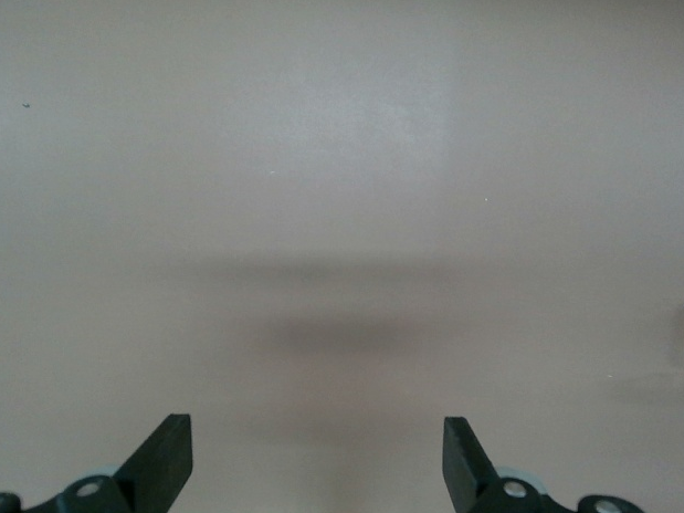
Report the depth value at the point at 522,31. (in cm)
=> 50.9
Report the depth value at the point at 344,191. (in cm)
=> 54.6
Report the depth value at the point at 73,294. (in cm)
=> 57.4
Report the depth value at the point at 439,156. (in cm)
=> 53.7
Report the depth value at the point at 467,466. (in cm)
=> 11.7
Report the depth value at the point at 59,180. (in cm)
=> 54.7
